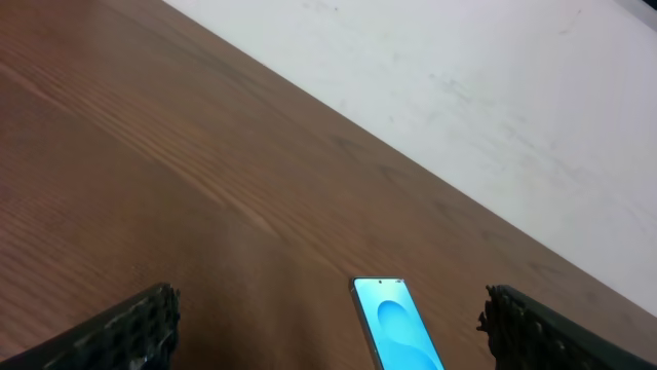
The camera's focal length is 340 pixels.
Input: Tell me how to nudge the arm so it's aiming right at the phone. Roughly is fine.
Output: right by 6cm, down by 18cm
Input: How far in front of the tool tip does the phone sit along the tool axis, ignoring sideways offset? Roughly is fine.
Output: about 13cm
